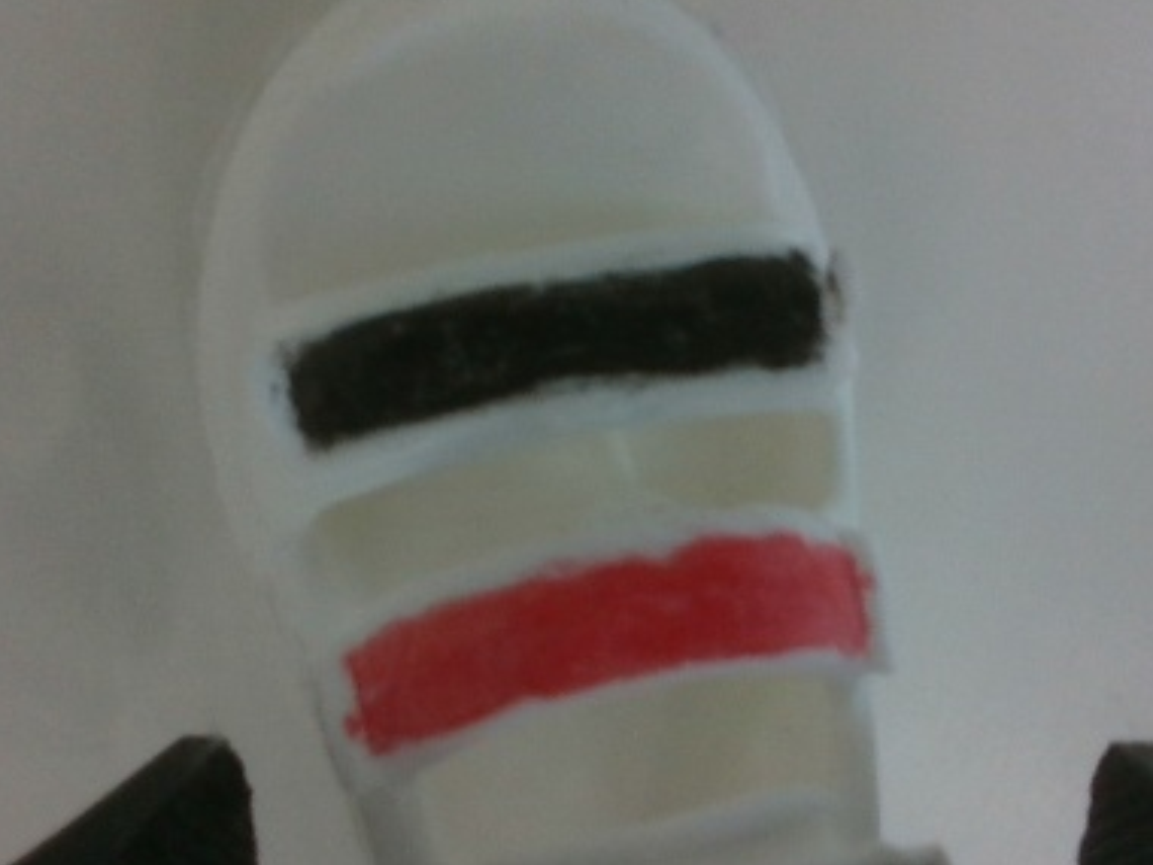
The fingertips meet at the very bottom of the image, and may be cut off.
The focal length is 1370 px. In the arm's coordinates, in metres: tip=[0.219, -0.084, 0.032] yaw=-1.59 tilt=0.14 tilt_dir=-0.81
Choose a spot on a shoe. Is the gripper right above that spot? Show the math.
Shoe: pixel (547, 450)
Where the gripper would land: (671, 839)
Offset right in the image ≈ -0.011 m
Offset up in the image ≈ 0.035 m
Image right, in the arm's axes = (cos(yaw), sin(yaw)) = (cos(-1.59), sin(-1.59)) = (-0.019, -1.000)
Image up, in the arm's axes = (-sin(yaw), cos(yaw)) = (1.000, -0.019)
Move = offset right × image right + offset up × image up = -0.011 × (-0.019, -1.000) + 0.035 × (1.000, -0.019) = (0.035, 0.010) m
Target = tip + move = (0.219, -0.084) + (0.035, 0.010) = (0.254, -0.074) m
Distance to move = √(0.035² + 0.010²) = 0.036 m
Lined up (within 0.02 m)? 0.036 ≥ 0.02, so no
